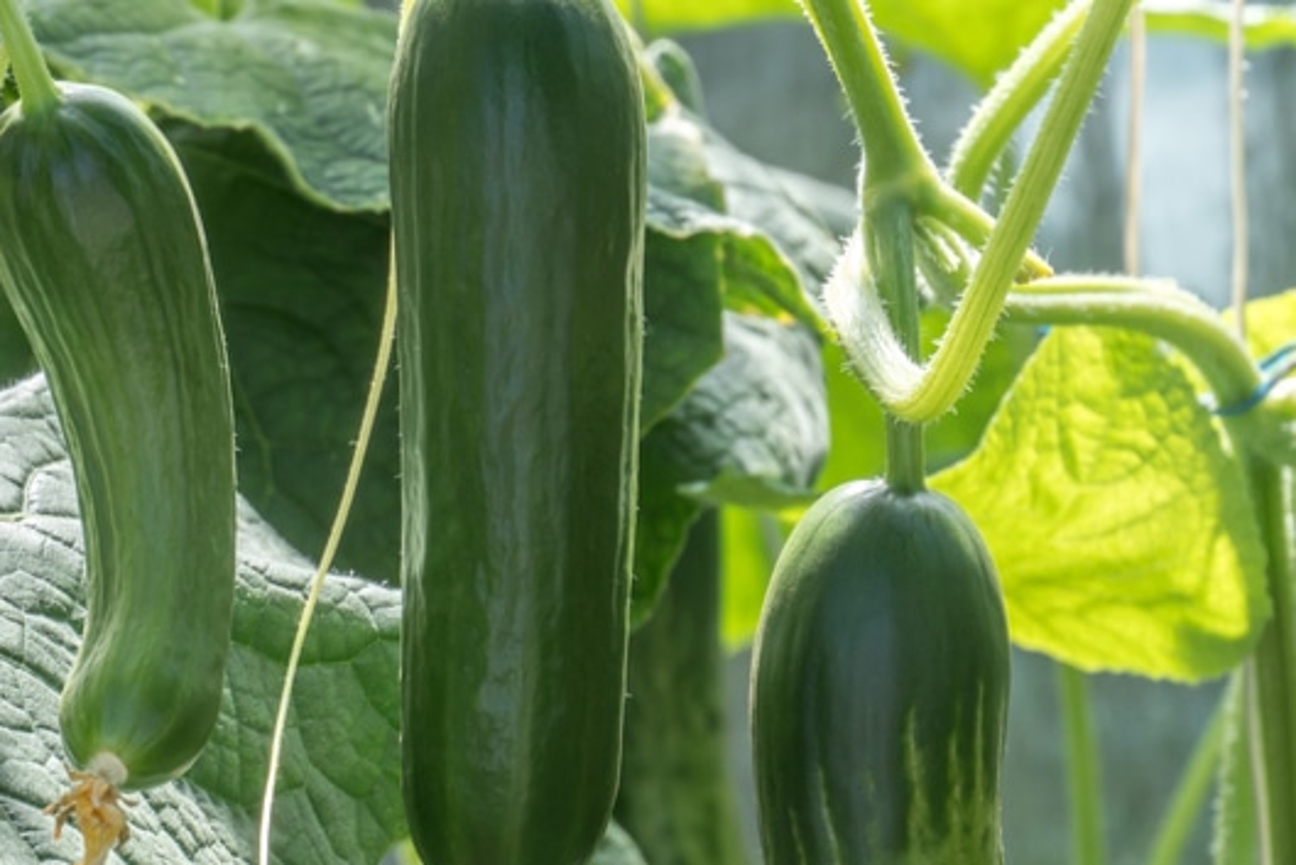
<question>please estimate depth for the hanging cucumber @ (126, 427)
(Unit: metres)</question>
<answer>It's about 0.678 metres away.</answer>
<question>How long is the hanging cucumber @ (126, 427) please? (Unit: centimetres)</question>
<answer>I'd guess 13.9 centimetres.</answer>
